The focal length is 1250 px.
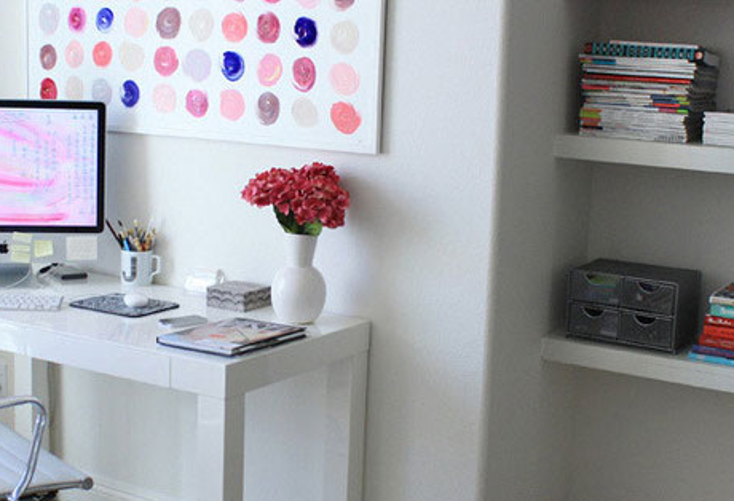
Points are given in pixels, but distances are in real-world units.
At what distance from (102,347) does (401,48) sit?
0.98 metres

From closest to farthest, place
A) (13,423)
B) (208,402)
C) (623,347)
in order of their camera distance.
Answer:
(208,402) → (623,347) → (13,423)

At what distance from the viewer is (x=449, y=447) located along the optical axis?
9.89ft

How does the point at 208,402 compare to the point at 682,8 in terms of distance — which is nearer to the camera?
the point at 208,402

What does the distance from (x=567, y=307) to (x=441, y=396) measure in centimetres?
46

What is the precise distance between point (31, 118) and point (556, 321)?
1.48 metres

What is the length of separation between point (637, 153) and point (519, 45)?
399mm

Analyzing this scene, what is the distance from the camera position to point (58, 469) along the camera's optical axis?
270cm

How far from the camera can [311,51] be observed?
3.07m

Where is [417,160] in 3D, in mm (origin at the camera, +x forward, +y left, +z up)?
(2975, -117, 212)

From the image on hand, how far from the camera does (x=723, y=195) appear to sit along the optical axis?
3.23 m

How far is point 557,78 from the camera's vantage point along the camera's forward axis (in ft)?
10.2

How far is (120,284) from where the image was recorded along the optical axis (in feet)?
11.1

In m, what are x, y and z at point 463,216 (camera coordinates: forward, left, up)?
(2.93, -0.22, 0.08)

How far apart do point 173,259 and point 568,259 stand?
1057 mm

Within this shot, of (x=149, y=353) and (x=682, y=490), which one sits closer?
(x=149, y=353)

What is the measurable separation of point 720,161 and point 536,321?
1.93 feet

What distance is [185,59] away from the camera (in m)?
3.28

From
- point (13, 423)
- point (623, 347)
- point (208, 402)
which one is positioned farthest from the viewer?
point (13, 423)

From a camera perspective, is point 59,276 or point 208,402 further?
point 59,276

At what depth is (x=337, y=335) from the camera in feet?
9.71

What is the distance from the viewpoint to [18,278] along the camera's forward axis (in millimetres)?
3356

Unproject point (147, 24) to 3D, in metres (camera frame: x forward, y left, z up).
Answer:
(3.33, 0.59, 0.60)
